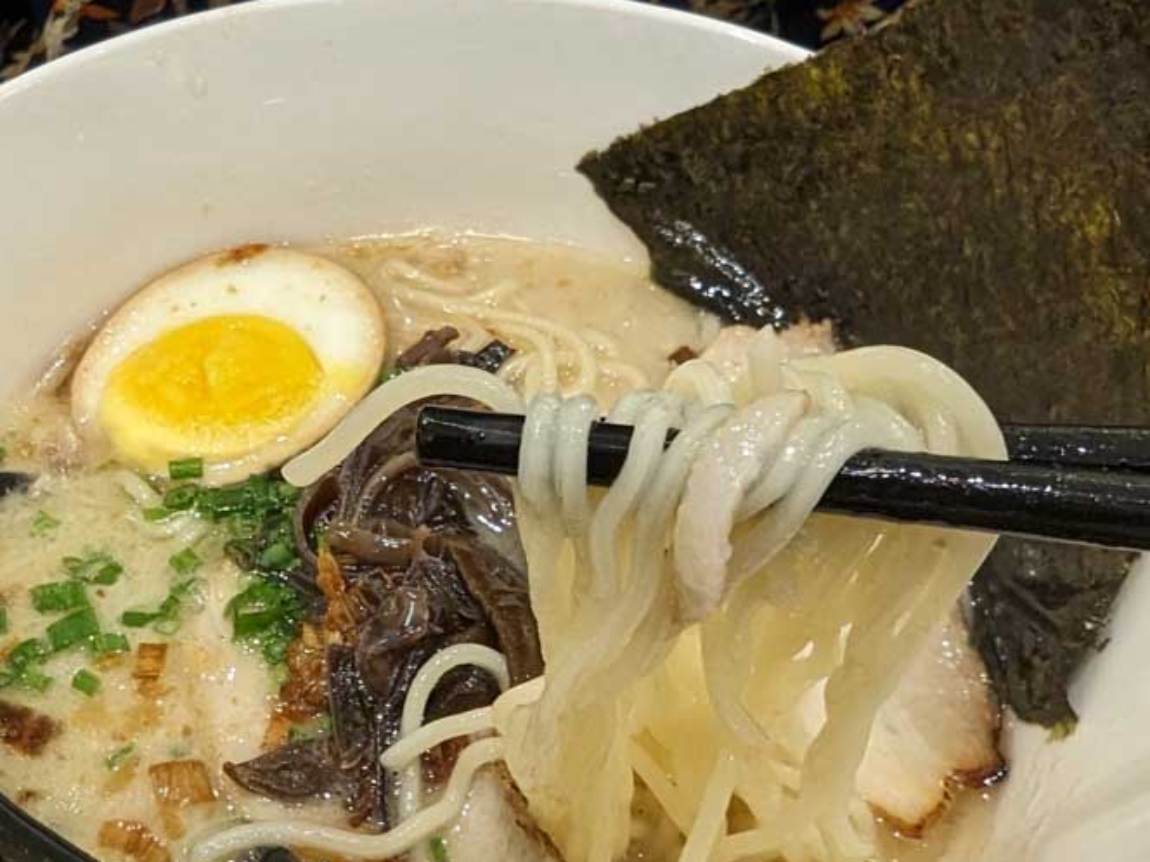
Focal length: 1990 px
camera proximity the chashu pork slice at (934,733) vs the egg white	the chashu pork slice
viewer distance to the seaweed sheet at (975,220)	299 millimeters
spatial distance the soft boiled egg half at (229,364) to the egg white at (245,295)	17 millimeters
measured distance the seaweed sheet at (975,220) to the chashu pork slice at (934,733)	77 millimeters
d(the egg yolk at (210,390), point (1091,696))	155 millimeters
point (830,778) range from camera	253 millimeters
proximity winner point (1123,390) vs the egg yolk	point (1123,390)
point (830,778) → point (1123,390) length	70 millimeters
